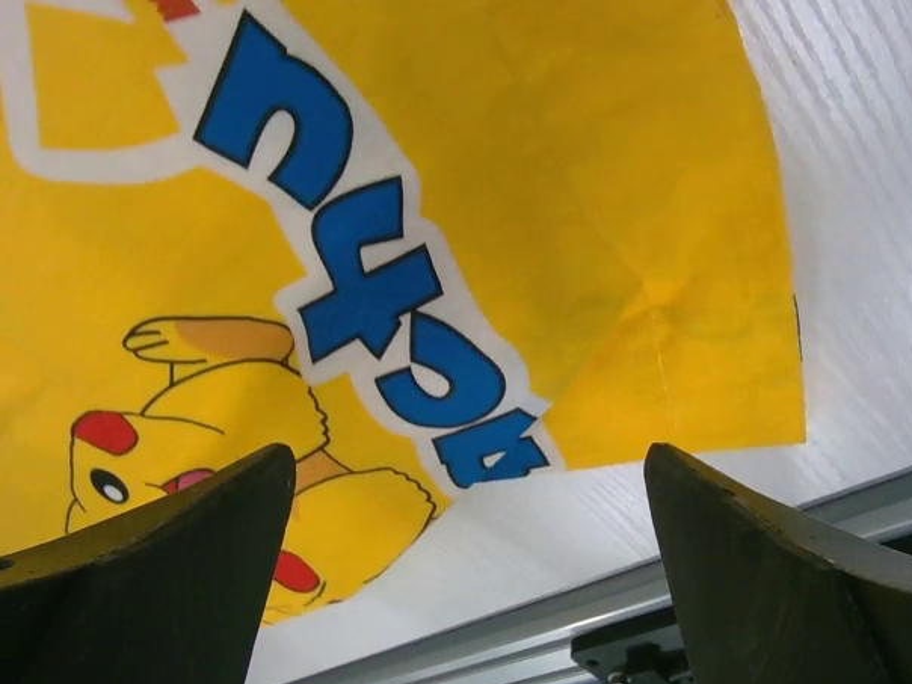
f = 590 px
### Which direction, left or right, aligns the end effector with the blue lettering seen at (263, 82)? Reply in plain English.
To reach the blue lettering seen at (263, 82), the hand has to go left.

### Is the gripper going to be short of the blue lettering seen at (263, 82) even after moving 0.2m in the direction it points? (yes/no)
No.

